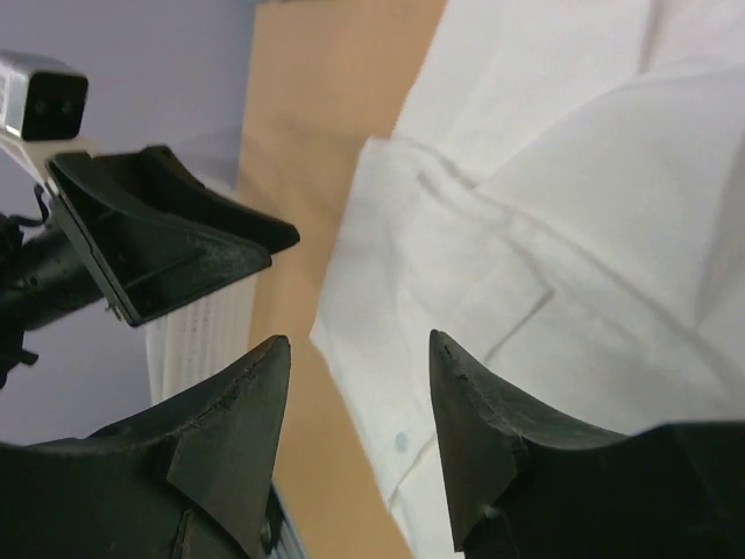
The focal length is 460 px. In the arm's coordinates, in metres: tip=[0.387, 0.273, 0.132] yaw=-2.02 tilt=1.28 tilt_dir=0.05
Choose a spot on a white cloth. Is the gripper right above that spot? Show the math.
White cloth: pixel (583, 268)
Spot straight below the gripper: (527, 340)
Error right in the picture ~ 0.029 m
Error up in the picture ~ 0.026 m
Picture right, in the arm's axes = (cos(yaw), sin(yaw)) = (cos(-2.02), sin(-2.02)) = (-0.434, -0.901)
Picture up, in the arm's axes = (-sin(yaw), cos(yaw)) = (0.901, -0.434)
Move = error right * picture right + error up * picture up = 0.029 * (-0.434, -0.901) + 0.026 * (0.901, -0.434) = (0.011, -0.037) m
Target = tip + move = (0.387, 0.273) + (0.011, -0.037) = (0.398, 0.236) m
Length of the move = sqrt(0.011**2 + (-0.037)**2) = 0.039 m
Lined up (within 0.02 m)? 0.039 >= 0.02, so no
